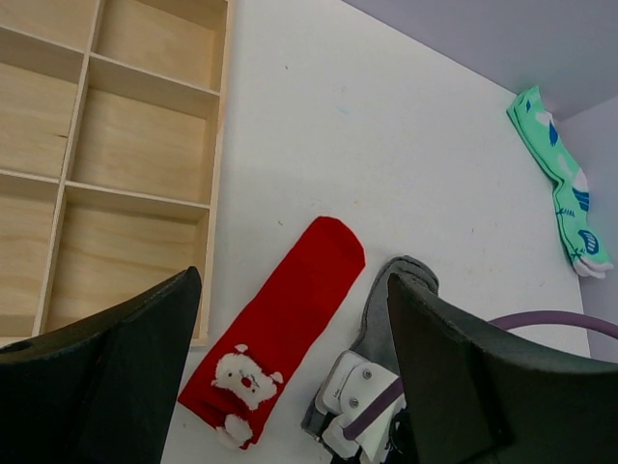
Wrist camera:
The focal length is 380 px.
Q: Measured from the camera, is the point at <266, 82> farther than the point at <513, 106>?
A: Yes B: No
A: B
Q: Kindly provide the distance between the point at <269, 101> and the point at <171, 41>.
A: 2.4 inches B: 1.2 inches C: 4.6 inches
A: C
Q: Which is farther away in this picture, the point at <269, 101> or the point at <601, 105>?
A: the point at <601, 105> B: the point at <269, 101>
A: A
Q: Find the distance between the point at <171, 41> and the camera.
A: 8.8 inches B: 15.0 inches C: 5.1 inches
A: B
Q: If I'm looking through this camera, how far away is the point at <424, 181>?
A: 9.4 inches B: 20.9 inches C: 14.0 inches
A: B
